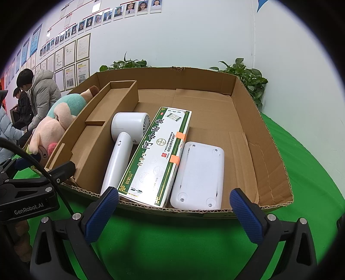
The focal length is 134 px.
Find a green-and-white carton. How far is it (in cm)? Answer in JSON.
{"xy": [159, 150], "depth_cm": 17.7}
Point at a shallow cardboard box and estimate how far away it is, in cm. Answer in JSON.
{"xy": [272, 150], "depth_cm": 15.7}
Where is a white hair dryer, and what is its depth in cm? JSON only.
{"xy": [123, 144], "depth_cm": 18.9}
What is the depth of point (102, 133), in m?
0.179
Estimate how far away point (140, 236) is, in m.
0.139
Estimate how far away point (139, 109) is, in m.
0.313
